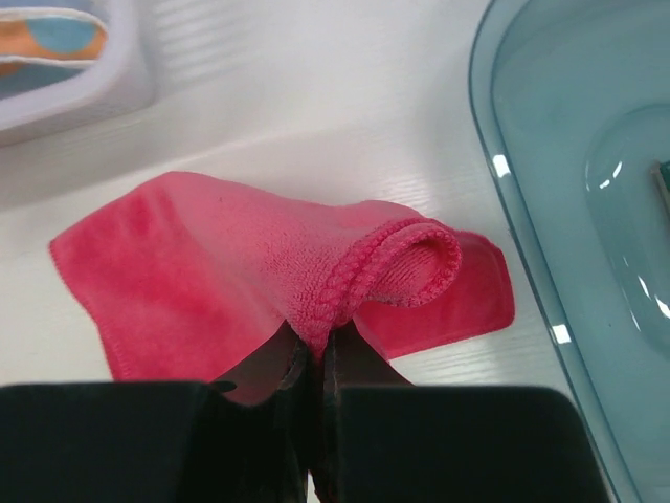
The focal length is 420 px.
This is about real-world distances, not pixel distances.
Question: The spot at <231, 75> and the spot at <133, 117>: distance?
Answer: Roughly 3.1 inches in a straight line.

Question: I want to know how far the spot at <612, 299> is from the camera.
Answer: Roughly 11.0 inches from the viewpoint.

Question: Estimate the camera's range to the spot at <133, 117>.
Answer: Roughly 11.7 inches.

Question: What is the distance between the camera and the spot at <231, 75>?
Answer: The camera is 11.5 inches from the spot at <231, 75>.

